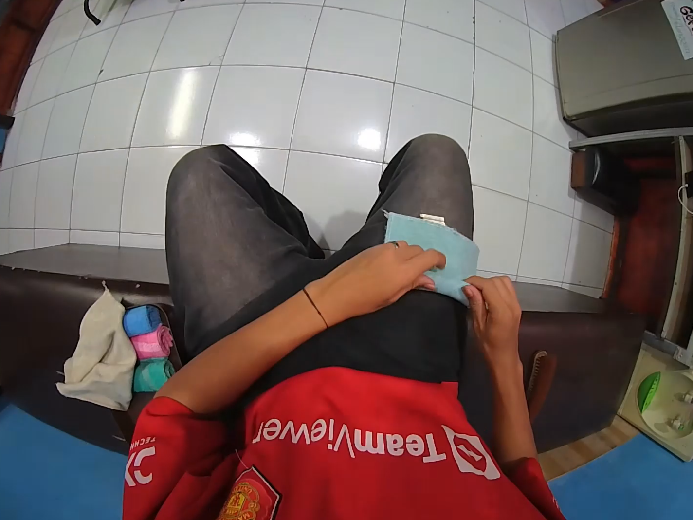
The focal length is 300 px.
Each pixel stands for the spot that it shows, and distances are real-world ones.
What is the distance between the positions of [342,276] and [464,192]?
0.830 feet

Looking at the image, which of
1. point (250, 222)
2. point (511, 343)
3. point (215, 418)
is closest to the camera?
point (215, 418)

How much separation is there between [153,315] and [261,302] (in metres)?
0.183

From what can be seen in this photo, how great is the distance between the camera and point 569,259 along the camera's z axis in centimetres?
110.4

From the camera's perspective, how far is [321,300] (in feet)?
0.987

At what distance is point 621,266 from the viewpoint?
40.26 inches

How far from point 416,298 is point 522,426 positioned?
0.233 meters

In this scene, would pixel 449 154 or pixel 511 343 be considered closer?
pixel 511 343

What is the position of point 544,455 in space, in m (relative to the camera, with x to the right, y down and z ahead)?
(0.546, 0.539, 0.558)

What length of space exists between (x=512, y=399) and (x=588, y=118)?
1.243 meters

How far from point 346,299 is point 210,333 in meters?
0.178

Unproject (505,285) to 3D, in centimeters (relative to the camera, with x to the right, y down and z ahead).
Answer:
(20.4, 3.1, 34.6)

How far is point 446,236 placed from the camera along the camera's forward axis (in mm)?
368

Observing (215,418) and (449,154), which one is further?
(449,154)

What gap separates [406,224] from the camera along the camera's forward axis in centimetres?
37.9

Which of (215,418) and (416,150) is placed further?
(416,150)

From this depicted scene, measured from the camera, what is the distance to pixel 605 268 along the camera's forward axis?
1.152m

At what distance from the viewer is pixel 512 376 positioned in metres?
0.318

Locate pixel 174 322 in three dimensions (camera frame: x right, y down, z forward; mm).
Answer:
(-261, 89, 391)

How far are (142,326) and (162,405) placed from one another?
16.2cm

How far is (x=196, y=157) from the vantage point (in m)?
0.405

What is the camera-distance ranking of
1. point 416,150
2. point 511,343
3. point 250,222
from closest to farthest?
point 511,343
point 250,222
point 416,150

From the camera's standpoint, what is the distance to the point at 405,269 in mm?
303
